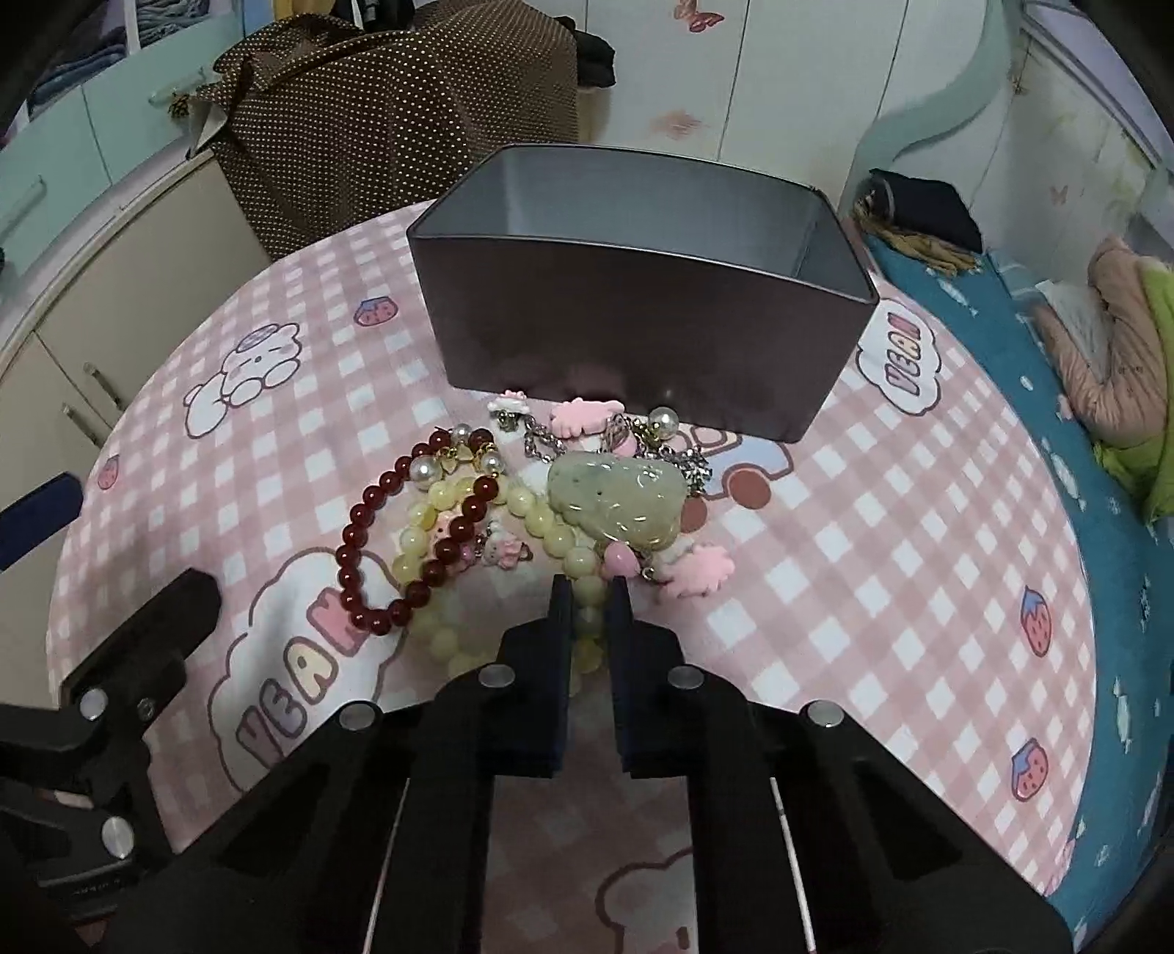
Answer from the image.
<question>Quick check: width of the little pink charm seen at (698, 571)? In cm, please.</question>
<answer>1.5 centimetres.</answer>
